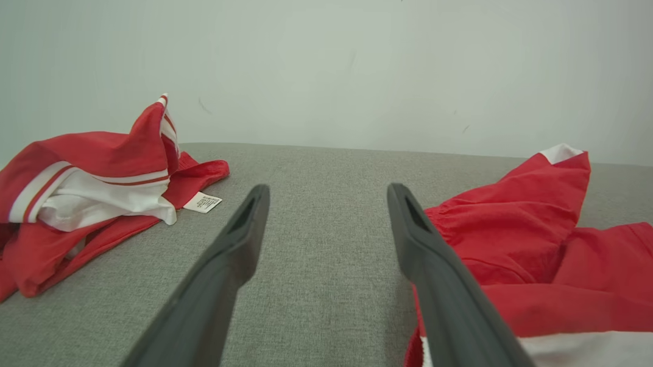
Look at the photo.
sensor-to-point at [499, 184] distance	11.0 in
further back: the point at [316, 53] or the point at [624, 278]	the point at [316, 53]
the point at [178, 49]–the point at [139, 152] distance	16.4 in
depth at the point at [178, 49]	21.7 in
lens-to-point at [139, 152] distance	9.2 in
